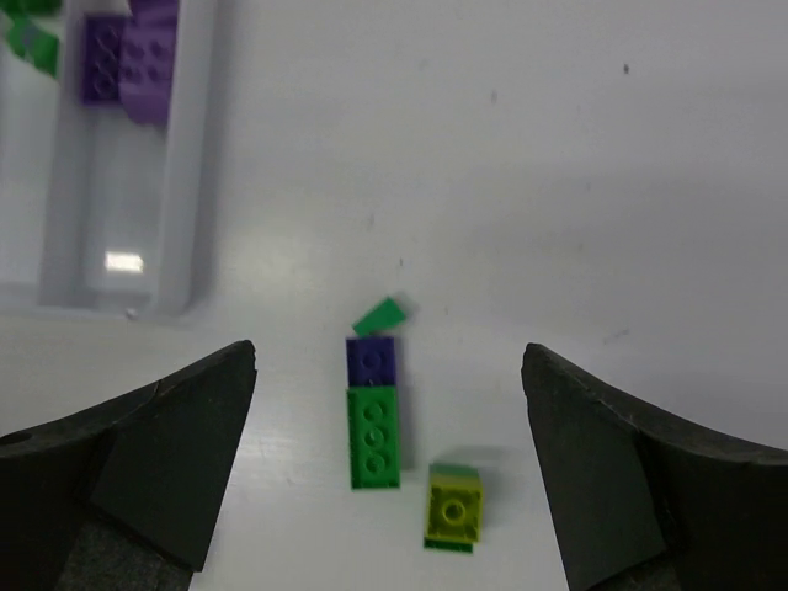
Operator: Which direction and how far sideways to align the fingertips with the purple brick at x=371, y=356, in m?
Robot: left by 0.017 m
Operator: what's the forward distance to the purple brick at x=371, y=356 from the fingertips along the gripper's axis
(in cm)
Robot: about 9.0 cm
